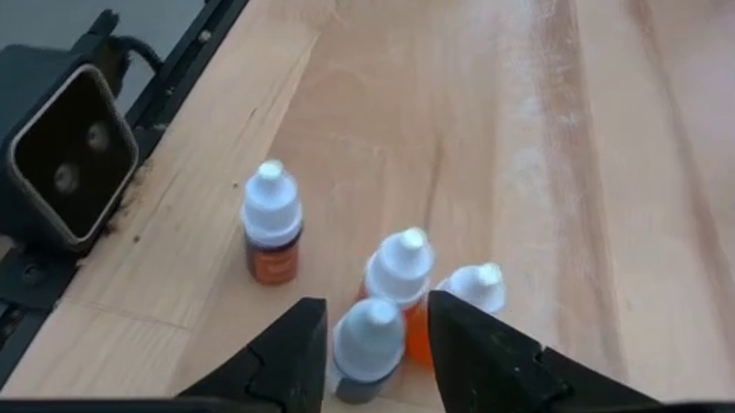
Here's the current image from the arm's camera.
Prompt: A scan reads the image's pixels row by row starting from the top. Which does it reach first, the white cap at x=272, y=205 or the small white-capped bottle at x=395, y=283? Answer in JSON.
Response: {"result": "the white cap"}

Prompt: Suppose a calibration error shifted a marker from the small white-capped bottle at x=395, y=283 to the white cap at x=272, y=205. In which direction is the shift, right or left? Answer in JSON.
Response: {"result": "left"}

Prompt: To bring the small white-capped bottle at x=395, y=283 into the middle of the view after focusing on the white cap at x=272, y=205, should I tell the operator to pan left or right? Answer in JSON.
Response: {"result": "right"}

